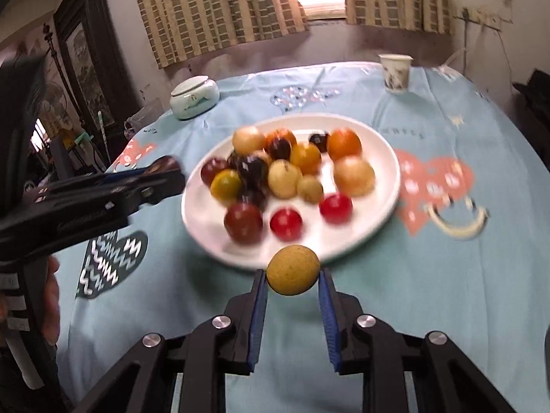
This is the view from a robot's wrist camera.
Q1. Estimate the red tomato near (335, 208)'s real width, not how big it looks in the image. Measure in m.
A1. About 0.031m, judging by the image.

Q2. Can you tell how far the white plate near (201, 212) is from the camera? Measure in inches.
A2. 10.8in, roughly.

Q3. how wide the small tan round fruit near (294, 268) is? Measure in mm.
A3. That'd be about 28mm.

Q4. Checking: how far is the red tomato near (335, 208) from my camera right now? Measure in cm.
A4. Its depth is about 22.2cm.

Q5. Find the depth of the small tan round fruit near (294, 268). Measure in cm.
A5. 11.4cm.

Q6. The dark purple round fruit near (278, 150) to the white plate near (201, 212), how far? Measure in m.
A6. Looks like 0.119m.

